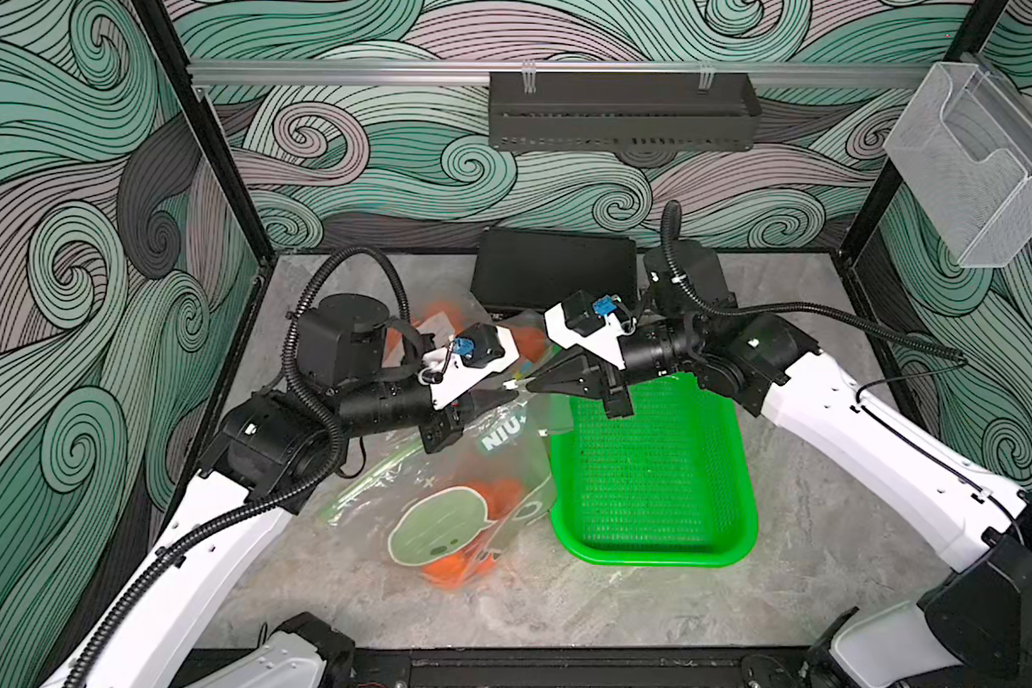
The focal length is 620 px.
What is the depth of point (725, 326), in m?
0.579
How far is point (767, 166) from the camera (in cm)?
113.0
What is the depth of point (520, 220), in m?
1.221
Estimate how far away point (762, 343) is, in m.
0.539
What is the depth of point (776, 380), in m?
0.511
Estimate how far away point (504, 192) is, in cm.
118.0
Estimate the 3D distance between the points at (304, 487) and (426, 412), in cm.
14.4
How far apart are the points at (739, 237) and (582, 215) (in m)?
0.329
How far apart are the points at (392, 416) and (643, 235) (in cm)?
81.9
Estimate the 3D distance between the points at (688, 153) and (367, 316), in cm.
79.7
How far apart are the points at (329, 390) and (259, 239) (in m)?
0.852
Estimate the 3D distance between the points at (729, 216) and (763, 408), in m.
0.762
